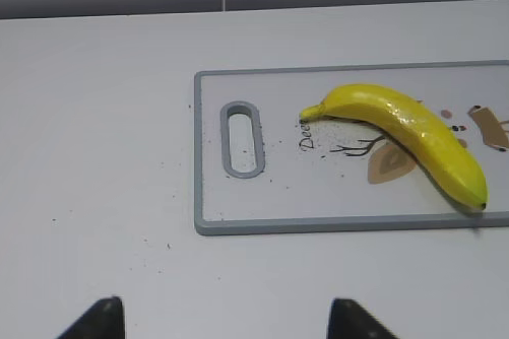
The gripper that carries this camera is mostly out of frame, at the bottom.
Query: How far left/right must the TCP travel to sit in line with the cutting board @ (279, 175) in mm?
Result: 56 right
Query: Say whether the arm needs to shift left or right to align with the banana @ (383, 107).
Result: right
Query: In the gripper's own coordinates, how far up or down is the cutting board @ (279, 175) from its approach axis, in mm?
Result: 69 down
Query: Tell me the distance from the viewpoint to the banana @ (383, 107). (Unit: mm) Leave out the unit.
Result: 467
